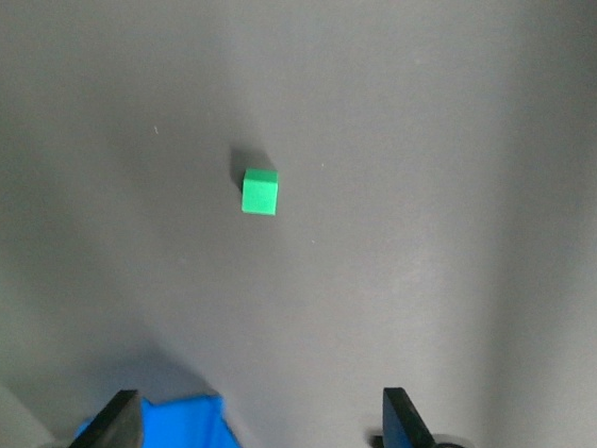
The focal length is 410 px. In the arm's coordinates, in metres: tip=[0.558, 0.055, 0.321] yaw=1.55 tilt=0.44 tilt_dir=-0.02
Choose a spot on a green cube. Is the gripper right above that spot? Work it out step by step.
Green cube: at (261, 183)
Going straight down, the gripper lands at: (277, 164)
Error right in the picture ~ -0.017 m
Error up in the picture ~ -0.010 m
Picture right, in the arm's axes = (cos(yaw), sin(yaw)) = (cos(1.55), sin(1.55)) = (0.021, 1.000)
Picture up, in the arm's axes = (-sin(yaw), cos(yaw)) = (-1.000, 0.021)
Move = error right * picture right + error up * picture up = -0.017 * (0.021, 1.000) + (-0.010) * (-1.000, 0.021) = (0.010, -0.017) m
Target = tip + move = (0.558, 0.055) + (0.010, -0.017) = (0.568, 0.038) m
Length of the move = sqrt(0.010**2 + (-0.017)**2) = 0.01972 m
Lined up (within 0.02 m)? 0.01972 < 0.02, so yes
